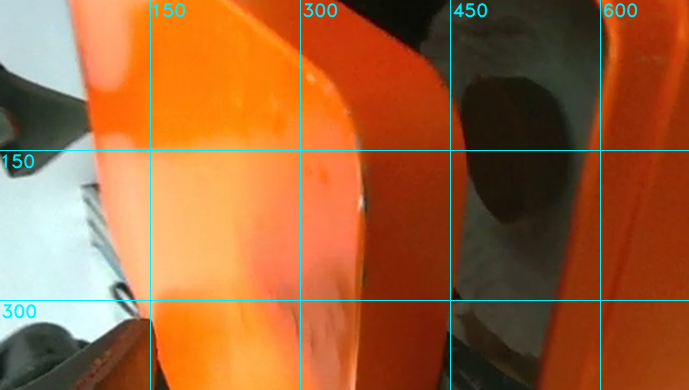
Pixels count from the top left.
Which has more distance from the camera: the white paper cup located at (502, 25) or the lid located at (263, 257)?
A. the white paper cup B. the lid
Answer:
A
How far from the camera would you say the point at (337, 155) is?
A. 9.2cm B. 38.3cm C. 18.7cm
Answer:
A
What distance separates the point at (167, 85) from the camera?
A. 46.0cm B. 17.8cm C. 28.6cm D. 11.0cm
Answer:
B
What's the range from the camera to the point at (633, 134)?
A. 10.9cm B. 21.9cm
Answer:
A
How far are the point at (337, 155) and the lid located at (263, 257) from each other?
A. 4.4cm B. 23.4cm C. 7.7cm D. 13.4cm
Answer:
A
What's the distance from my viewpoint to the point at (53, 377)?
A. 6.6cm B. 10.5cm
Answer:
B
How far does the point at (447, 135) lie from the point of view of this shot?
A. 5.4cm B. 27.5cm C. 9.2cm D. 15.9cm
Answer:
C
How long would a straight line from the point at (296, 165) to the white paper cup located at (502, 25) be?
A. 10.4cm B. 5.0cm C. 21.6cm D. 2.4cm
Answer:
A
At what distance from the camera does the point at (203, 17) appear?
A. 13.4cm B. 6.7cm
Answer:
A
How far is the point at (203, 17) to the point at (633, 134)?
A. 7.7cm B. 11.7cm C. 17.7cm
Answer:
A
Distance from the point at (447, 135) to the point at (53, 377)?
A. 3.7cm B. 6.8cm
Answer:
B
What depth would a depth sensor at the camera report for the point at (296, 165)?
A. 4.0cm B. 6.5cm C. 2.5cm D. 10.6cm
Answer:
D
